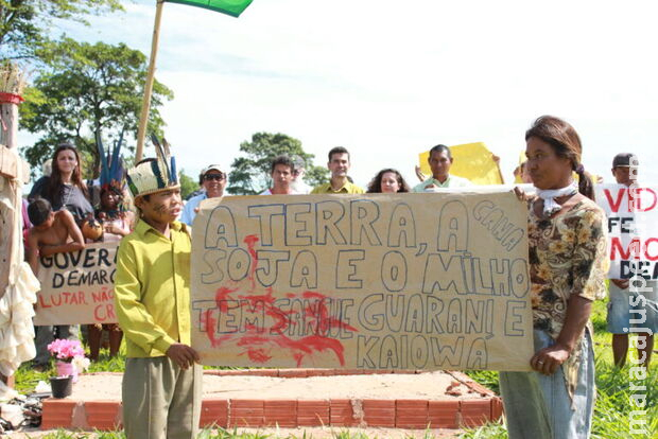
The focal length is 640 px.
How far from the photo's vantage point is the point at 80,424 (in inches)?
201

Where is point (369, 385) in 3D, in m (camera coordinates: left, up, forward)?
(-0.38, -1.54, 5.96)

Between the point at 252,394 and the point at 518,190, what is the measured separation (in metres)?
3.19

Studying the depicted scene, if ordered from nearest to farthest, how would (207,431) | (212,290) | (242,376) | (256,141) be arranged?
(212,290)
(207,431)
(242,376)
(256,141)

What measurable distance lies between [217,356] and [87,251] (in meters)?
4.31

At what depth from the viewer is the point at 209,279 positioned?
352 centimetres

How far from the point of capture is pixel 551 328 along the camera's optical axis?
3070 millimetres

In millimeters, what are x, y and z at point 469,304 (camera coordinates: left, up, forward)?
(-749, -455, 3434)

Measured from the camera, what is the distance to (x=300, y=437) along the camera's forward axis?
4766 millimetres

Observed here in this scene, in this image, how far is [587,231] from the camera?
2881mm

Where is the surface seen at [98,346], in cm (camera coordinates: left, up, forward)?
(261, -143, 729)

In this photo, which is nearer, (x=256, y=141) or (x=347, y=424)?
(x=347, y=424)

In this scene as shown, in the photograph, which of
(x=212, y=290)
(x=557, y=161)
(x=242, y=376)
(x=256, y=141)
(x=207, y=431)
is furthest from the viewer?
(x=256, y=141)

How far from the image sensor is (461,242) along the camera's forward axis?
3.45m

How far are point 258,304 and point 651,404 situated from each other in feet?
11.9

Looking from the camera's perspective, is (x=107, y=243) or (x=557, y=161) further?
(x=107, y=243)

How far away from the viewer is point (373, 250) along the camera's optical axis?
140 inches

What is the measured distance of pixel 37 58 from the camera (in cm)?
2258

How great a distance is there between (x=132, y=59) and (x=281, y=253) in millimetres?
39236

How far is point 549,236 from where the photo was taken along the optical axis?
10.0ft

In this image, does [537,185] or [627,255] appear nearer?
[537,185]

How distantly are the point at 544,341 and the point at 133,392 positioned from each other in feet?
6.85

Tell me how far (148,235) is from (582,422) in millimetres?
2347
